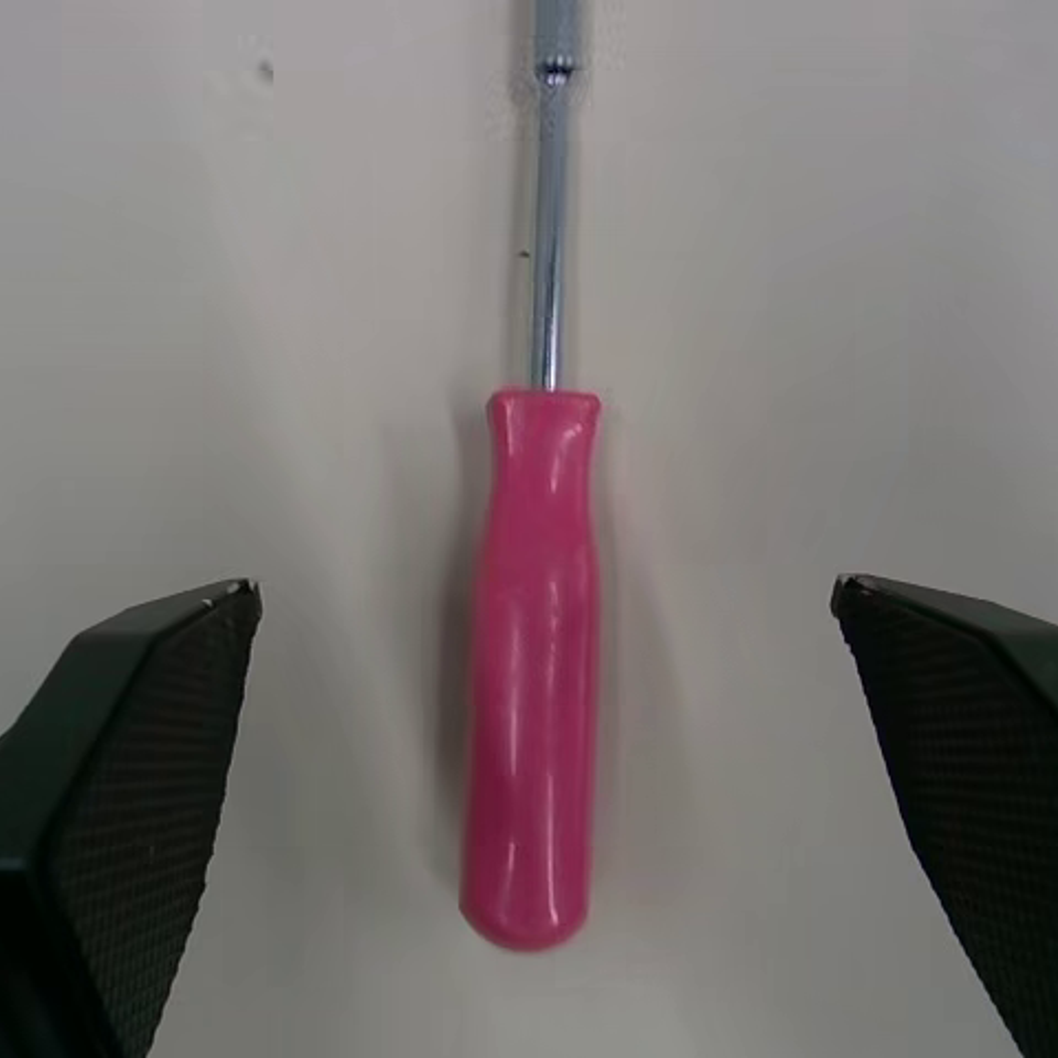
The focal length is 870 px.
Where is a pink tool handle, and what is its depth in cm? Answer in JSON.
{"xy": [536, 578], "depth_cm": 13.7}
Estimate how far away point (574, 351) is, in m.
0.154
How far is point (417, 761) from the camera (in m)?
0.154
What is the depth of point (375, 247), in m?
0.157
